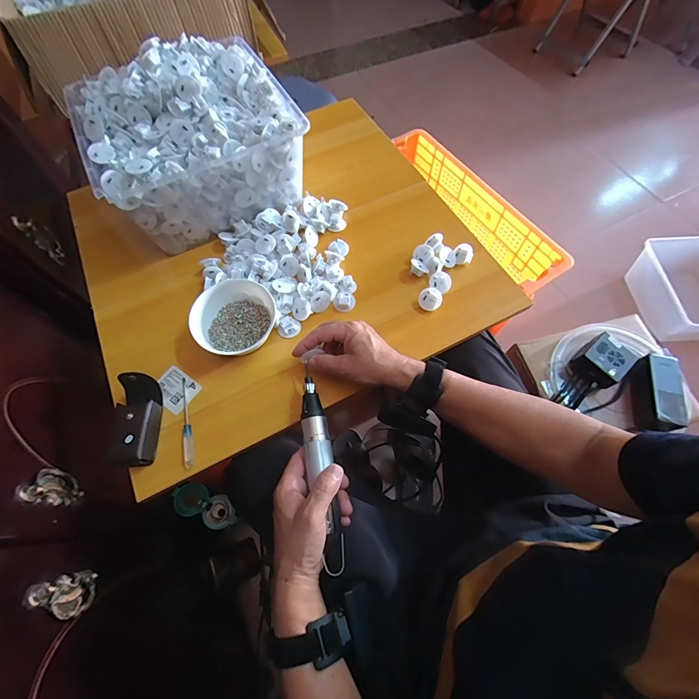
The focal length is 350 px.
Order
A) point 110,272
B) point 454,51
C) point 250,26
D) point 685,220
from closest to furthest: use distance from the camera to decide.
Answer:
point 110,272
point 250,26
point 685,220
point 454,51

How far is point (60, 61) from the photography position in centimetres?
61.2

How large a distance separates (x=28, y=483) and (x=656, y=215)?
172.9cm

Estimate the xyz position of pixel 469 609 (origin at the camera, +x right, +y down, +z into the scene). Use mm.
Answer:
(116, 250, 342)

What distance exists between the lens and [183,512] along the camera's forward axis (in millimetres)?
663

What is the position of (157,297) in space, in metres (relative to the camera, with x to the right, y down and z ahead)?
(-0.302, -0.082, 0.557)

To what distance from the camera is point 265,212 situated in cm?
58.3

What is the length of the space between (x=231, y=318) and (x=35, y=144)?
50.6 cm

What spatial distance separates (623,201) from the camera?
1.228 metres

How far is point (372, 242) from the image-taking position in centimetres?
60.0

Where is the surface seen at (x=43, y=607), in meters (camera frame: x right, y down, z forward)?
(-0.288, 0.243, 0.334)

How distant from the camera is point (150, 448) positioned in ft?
1.471

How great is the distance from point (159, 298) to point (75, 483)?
27.4 cm

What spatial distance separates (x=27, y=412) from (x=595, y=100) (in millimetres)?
2090

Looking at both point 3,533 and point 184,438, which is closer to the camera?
point 3,533

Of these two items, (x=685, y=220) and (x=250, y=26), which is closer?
(x=250, y=26)

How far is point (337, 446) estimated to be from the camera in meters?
0.903

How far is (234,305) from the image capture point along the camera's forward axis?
1.715 feet

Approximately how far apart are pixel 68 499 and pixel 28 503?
0.055 metres

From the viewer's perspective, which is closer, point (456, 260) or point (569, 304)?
point (456, 260)

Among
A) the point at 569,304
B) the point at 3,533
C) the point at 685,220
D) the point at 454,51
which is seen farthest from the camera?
the point at 454,51

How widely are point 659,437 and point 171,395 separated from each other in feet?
1.766

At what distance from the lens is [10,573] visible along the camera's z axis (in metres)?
0.318
